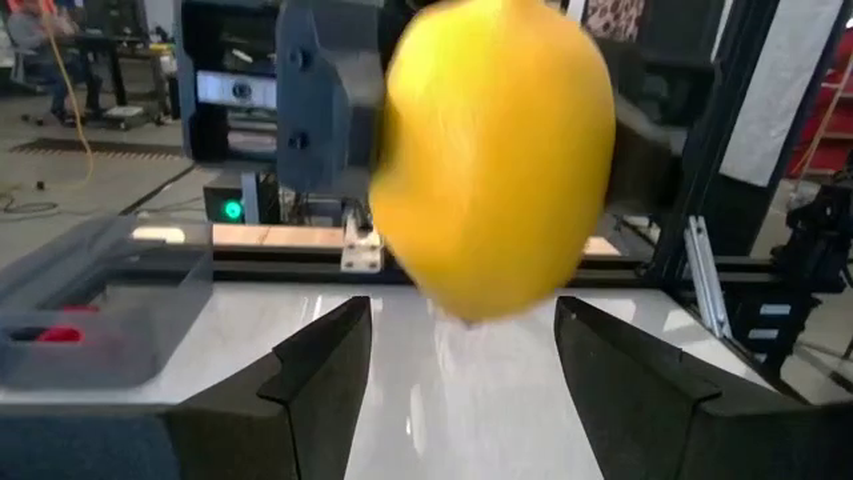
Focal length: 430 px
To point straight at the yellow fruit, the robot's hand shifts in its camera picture up.
